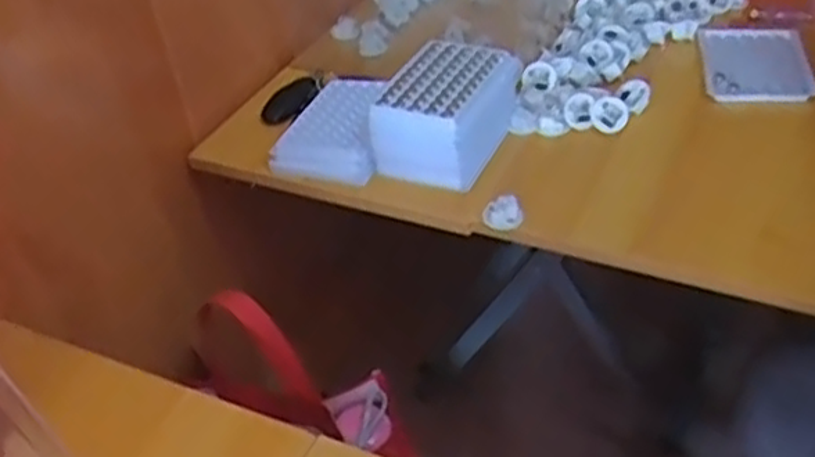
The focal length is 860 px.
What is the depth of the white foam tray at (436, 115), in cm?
76.7
